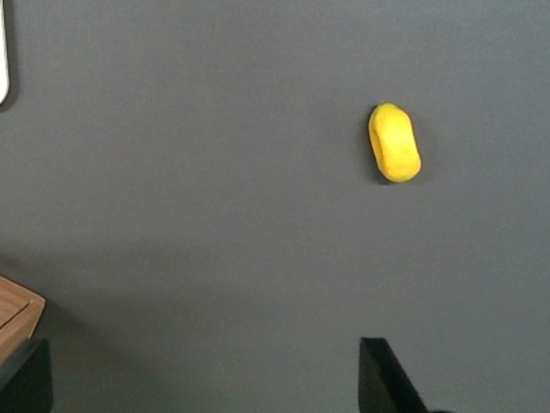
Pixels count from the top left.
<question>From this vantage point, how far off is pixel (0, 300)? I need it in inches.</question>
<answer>It's about 23.0 inches away.</answer>
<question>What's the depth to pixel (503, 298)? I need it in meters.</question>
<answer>Depth: 0.644 meters.</answer>
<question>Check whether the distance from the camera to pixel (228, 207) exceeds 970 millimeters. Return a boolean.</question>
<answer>false</answer>
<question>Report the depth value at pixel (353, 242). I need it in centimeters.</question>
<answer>The depth is 62.5 centimeters.</answer>
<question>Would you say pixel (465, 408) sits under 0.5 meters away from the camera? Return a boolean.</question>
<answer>false</answer>
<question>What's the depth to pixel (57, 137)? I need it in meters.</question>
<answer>Looks like 0.590 meters.</answer>
